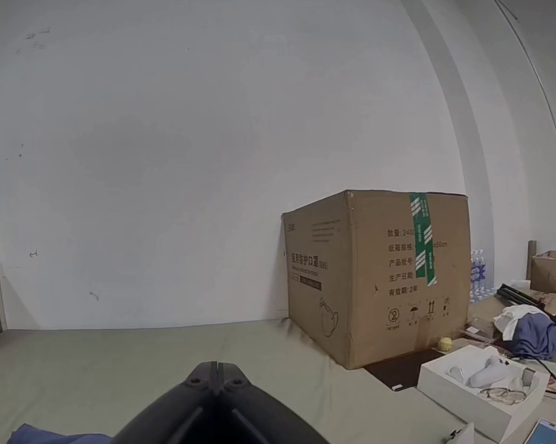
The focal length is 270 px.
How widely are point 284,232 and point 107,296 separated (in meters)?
0.893

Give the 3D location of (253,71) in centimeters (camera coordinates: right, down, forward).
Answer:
(-9.2, -81.1, 132.0)

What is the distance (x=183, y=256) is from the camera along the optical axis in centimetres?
114.6

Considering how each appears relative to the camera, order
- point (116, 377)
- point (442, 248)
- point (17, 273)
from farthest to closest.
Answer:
1. point (17, 273)
2. point (442, 248)
3. point (116, 377)

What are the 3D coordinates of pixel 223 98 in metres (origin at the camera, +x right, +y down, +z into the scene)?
(-0.245, -0.629, 1.261)

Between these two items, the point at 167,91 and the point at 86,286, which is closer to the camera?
the point at 86,286

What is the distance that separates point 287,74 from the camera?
1370 mm

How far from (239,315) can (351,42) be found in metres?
1.792

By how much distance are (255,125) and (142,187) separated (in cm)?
62.6

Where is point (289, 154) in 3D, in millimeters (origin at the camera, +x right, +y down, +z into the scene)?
(62, -331, 1322)

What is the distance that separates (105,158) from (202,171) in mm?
480

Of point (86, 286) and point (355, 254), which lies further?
point (86, 286)

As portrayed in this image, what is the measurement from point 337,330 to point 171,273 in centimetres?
76.2

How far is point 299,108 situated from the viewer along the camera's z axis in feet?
4.478

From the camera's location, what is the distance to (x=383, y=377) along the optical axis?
610 millimetres

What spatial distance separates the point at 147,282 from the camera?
1087mm

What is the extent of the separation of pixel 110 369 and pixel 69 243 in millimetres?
710

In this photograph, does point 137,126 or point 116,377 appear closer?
point 116,377

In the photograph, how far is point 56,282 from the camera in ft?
3.121

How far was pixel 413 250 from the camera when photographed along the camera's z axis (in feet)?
2.465

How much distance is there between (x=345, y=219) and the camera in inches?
28.55

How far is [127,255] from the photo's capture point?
3.518ft

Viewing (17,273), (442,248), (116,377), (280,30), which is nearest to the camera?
(116,377)
